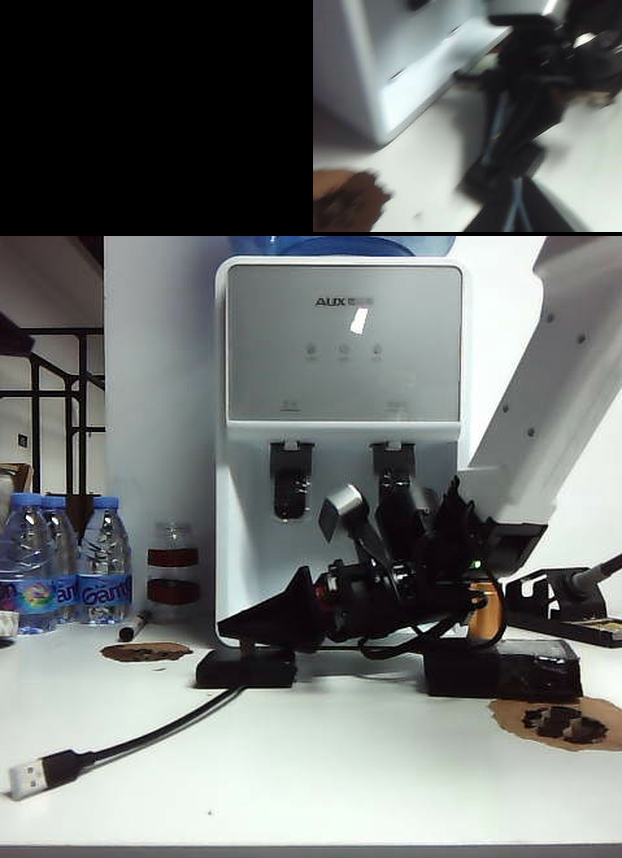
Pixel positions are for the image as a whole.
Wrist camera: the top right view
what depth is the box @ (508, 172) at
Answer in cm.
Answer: 37.4 cm, roughly.
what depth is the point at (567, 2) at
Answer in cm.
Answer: 33.7 cm, roughly.
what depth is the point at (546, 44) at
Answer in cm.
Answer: 34.7 cm, roughly.
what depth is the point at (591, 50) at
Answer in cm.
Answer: 35.9 cm, roughly.
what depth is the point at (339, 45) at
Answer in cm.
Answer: 33.9 cm, roughly.
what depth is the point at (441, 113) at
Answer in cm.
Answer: 45.5 cm, roughly.
